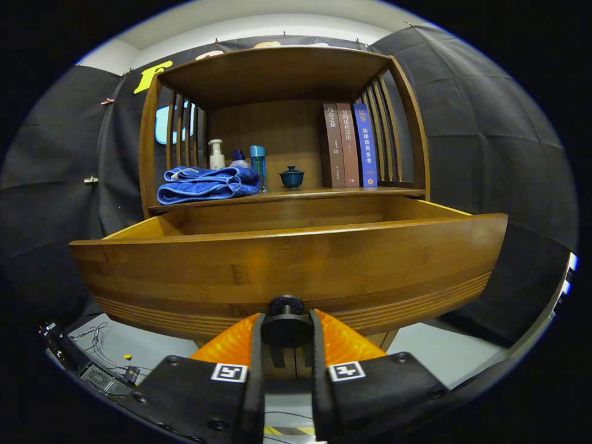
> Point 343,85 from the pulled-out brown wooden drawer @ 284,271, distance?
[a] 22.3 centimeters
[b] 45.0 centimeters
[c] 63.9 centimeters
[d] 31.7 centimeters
c
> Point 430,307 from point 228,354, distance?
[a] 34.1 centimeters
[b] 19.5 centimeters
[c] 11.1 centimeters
b
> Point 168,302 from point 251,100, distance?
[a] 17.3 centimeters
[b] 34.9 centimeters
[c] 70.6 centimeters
c
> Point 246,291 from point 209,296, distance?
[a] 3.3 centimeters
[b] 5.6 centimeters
a
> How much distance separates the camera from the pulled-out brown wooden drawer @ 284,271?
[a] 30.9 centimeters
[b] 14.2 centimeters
b
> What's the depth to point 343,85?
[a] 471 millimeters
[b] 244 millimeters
a
